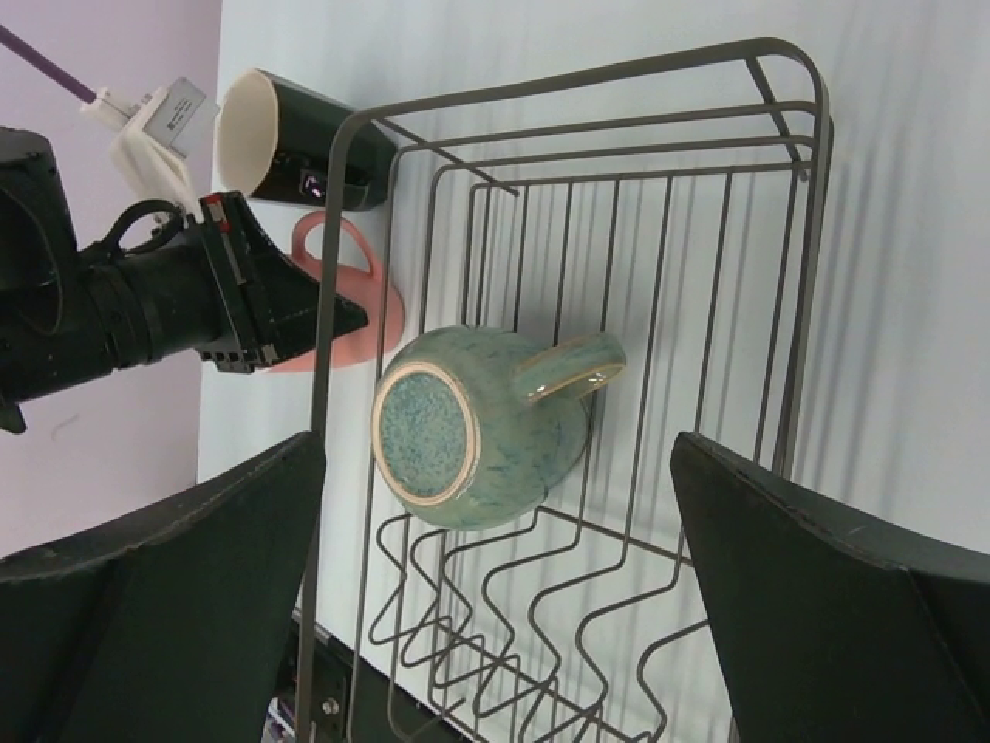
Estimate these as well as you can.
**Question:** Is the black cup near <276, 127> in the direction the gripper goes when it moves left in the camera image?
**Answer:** yes

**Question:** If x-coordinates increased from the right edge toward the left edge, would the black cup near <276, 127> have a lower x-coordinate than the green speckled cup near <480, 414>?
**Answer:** no

